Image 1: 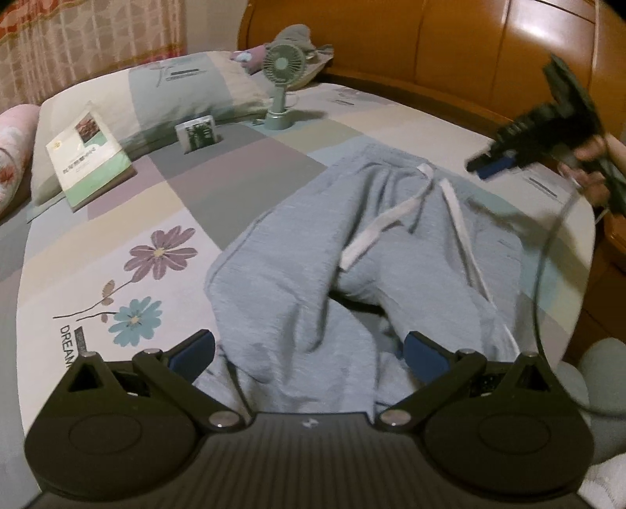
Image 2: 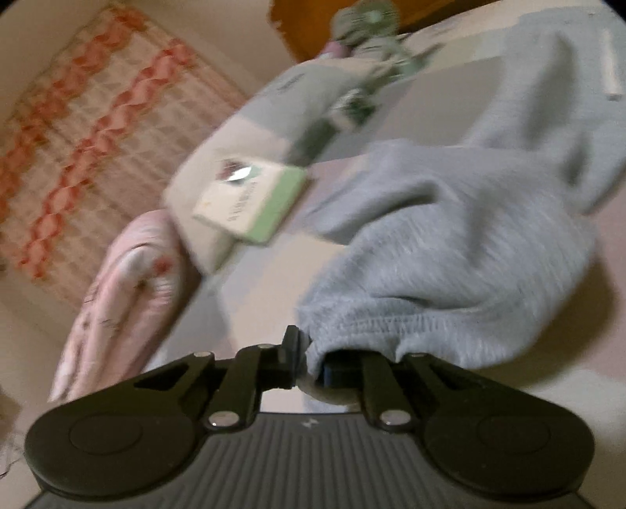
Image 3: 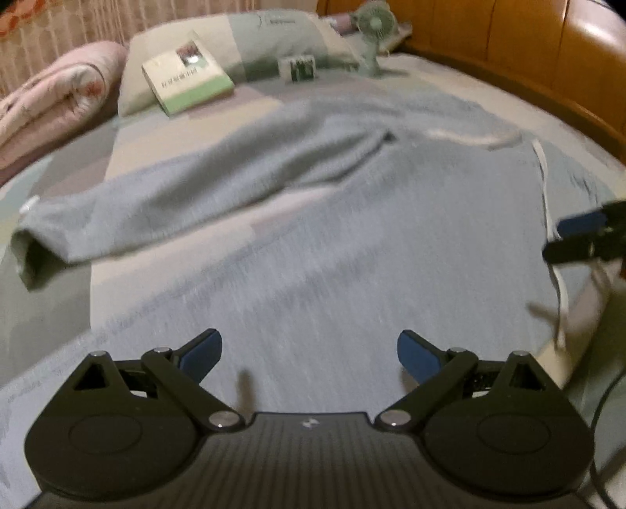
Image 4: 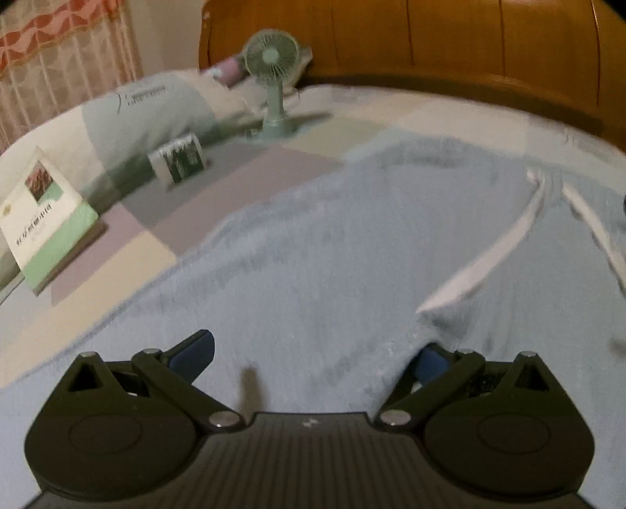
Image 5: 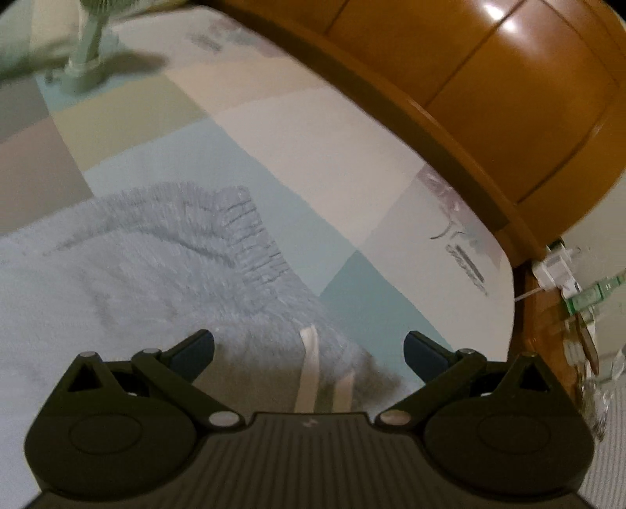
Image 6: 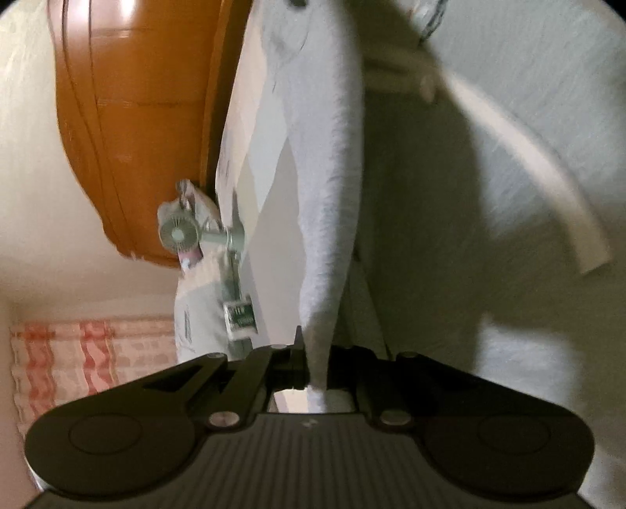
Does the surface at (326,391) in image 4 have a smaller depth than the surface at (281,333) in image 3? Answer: Yes.
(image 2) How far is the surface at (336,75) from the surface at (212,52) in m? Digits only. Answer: 2.028
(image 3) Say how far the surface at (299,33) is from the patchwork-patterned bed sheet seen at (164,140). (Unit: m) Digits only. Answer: 0.509
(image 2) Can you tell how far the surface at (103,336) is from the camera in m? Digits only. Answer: 0.649
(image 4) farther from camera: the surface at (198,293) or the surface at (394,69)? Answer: surface at (394,69)
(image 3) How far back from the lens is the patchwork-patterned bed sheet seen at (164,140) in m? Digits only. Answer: 0.433
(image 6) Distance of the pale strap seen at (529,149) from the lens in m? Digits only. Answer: 0.091
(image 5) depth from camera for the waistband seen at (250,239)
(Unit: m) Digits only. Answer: 0.232
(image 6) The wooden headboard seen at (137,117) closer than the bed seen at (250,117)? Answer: No.
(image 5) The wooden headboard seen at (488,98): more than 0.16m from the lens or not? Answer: Yes.
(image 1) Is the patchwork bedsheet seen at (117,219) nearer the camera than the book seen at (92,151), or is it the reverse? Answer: patchwork bedsheet
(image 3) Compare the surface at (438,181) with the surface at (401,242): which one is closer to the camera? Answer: surface at (401,242)
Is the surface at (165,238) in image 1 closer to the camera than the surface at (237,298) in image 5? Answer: No.
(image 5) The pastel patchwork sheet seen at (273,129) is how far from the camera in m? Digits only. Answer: 0.344
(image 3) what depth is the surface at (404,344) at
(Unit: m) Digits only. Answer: 0.126
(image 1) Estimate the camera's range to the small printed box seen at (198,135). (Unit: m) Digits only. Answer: 0.544
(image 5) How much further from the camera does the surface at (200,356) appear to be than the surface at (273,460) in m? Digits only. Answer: 0.071
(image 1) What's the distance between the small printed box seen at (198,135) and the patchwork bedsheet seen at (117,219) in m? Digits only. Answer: 0.252
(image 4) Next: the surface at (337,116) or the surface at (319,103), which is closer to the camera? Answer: surface at (337,116)
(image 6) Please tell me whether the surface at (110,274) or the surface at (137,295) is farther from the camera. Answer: surface at (137,295)
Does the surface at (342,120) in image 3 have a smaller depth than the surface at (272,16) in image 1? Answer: Yes.
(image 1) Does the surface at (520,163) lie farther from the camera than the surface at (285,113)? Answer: No.
